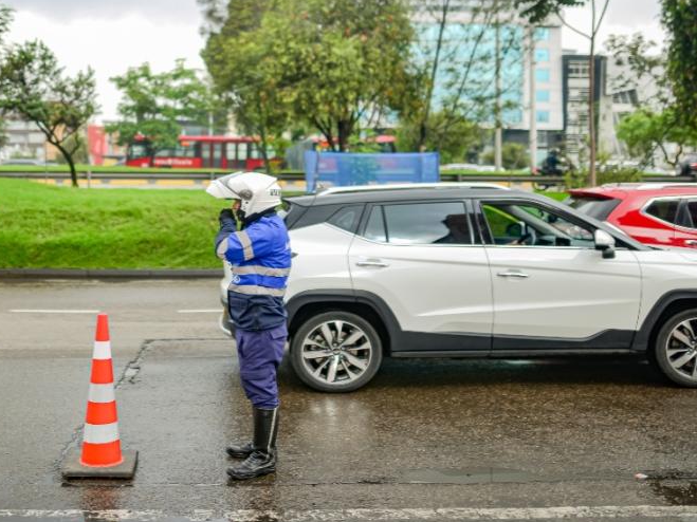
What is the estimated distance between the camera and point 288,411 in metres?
6.71

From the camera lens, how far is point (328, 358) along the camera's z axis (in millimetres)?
7221

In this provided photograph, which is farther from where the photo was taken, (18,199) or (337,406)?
(18,199)

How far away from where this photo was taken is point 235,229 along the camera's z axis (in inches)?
205

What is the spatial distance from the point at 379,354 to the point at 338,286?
0.65 metres

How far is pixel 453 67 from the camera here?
2990cm

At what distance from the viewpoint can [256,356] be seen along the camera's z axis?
5252 mm

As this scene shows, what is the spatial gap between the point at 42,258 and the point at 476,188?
10.9 metres

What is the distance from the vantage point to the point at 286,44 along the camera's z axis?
1126 inches

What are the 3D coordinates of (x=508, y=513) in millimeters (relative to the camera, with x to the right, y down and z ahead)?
(830, 1315, 4749)

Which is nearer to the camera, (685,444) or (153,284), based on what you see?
(685,444)

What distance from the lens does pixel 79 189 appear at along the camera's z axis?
21.0 metres

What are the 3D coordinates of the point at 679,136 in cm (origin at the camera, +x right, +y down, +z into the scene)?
(1262, -475, 3492)

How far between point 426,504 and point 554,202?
357cm

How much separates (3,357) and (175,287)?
5959 millimetres

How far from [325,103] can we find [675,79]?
416 inches

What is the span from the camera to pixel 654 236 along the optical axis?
397 inches

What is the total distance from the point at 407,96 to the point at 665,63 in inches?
333

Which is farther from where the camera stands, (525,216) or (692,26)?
(692,26)

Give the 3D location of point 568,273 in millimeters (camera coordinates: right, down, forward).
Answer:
(1765, 97, 7323)

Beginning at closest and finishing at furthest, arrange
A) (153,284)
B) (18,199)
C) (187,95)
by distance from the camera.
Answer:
(153,284) → (18,199) → (187,95)

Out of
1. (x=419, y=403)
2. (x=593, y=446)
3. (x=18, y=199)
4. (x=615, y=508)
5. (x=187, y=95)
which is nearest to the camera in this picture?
(x=615, y=508)

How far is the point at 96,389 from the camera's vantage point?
5.19 meters
